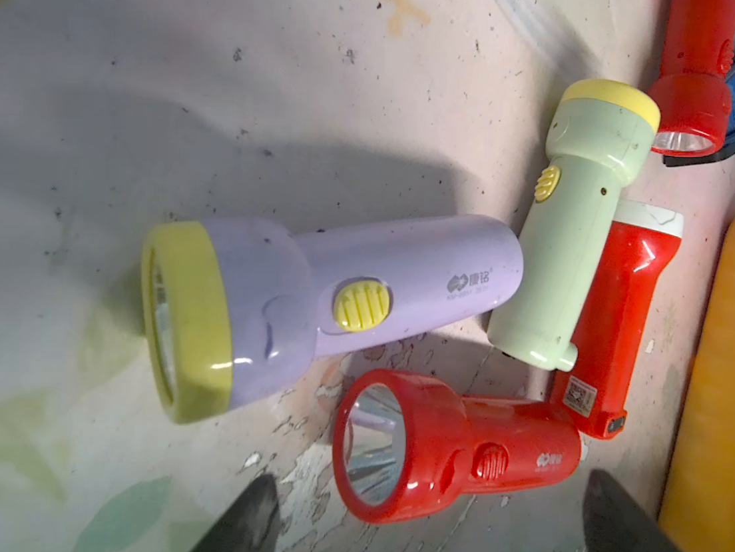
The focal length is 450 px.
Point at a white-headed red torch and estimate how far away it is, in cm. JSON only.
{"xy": [615, 323], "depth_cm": 23.0}
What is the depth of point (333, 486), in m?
0.171
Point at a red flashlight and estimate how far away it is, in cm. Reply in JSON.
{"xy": [449, 447], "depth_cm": 14.7}
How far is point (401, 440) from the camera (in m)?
0.141
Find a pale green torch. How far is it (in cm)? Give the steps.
Pixel: (574, 240)
Edges: (526, 361), (618, 83)
Span in the image = √((618 - 526)² + (361 - 83)²) = 293 px
Actual span ≈ 11.9 cm
Depth = focal length × actual span / span in the image = 450 × 11.9 / 293 = 18.3 cm
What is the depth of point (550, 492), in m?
0.270
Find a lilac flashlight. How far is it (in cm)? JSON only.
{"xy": [345, 301], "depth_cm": 12.0}
